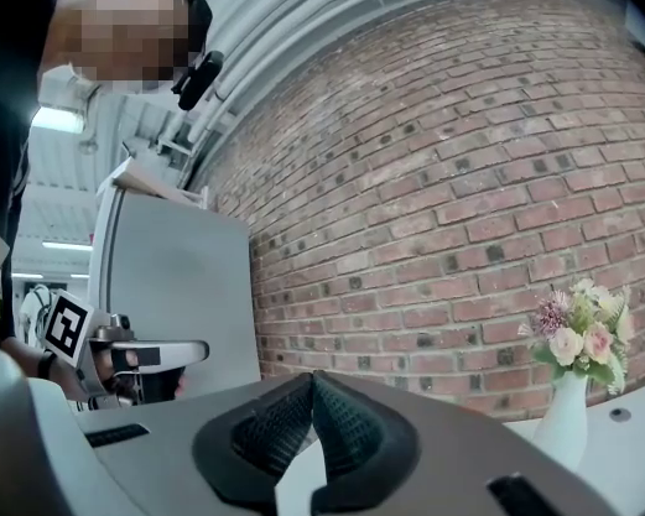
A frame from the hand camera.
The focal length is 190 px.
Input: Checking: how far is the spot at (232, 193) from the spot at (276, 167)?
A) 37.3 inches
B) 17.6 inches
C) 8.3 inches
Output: B
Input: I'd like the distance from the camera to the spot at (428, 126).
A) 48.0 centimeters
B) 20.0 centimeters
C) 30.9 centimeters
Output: A
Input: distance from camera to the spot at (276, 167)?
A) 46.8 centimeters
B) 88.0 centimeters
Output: B
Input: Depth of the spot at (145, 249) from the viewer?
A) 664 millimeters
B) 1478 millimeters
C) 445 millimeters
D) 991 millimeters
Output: C
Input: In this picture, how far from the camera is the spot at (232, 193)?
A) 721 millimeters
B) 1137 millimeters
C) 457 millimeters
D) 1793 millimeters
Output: B
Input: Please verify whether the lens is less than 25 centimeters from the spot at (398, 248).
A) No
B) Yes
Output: A
